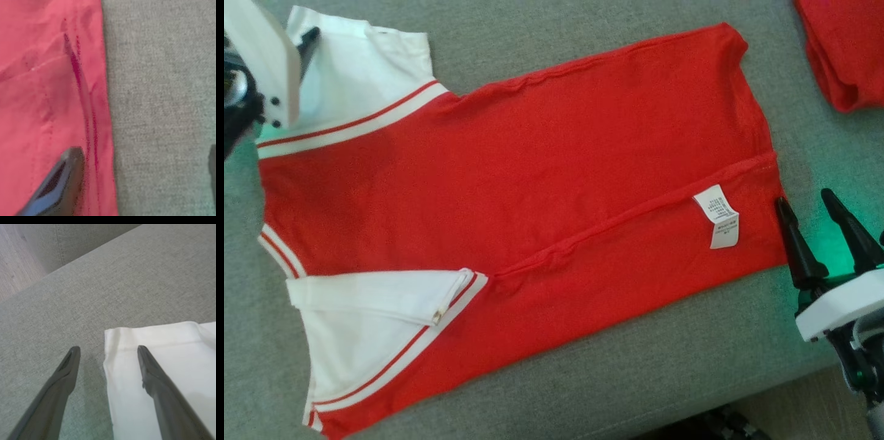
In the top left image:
Check whether the distance from the camera to the hem at (x=91, y=69) is below 30 centimetres. Answer: yes
Check whether the distance from the camera to the surface at (x=121, y=89) is below 20 centimetres. Answer: yes
Check whether the distance from the camera to the surface at (x=50, y=7) is below 30 centimetres. Answer: yes
